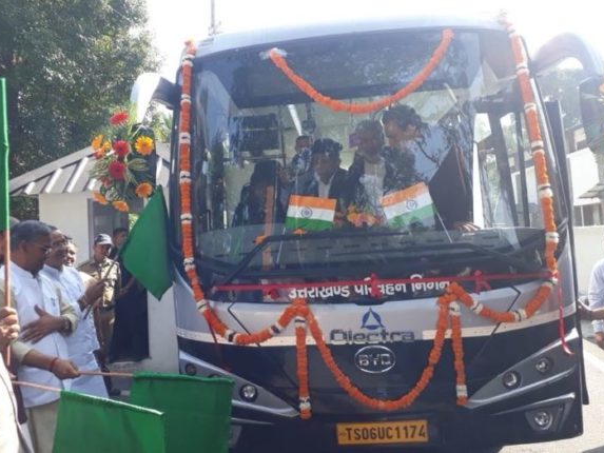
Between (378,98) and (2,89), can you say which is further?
(378,98)

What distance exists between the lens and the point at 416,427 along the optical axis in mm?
5335

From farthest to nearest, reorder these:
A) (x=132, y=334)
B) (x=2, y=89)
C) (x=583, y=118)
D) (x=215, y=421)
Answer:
1. (x=132, y=334)
2. (x=583, y=118)
3. (x=215, y=421)
4. (x=2, y=89)

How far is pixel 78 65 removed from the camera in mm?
19797

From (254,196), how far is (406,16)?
150cm

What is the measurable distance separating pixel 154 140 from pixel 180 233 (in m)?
1.09

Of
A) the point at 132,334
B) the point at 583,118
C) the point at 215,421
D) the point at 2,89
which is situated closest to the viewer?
the point at 2,89

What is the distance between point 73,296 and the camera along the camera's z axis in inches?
235

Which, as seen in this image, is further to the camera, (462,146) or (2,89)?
(462,146)

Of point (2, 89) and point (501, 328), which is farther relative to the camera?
point (501, 328)

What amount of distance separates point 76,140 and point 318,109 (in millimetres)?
16083

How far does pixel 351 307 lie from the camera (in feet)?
17.4

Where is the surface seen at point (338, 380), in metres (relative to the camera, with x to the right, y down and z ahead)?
(0.21, 0.90, 5.31)

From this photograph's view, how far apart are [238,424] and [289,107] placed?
200cm

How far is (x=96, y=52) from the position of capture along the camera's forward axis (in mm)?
20393

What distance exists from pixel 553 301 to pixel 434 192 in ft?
3.17

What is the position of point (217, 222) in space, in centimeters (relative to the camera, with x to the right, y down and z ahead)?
(-53, -2, 579)

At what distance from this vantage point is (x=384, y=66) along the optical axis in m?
5.73

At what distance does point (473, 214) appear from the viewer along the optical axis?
18.4 feet

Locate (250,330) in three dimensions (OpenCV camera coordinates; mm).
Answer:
(-308, 619, 5450)

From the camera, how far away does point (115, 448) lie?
425 cm

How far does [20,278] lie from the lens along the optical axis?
17.0ft

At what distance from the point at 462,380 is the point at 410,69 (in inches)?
76.4
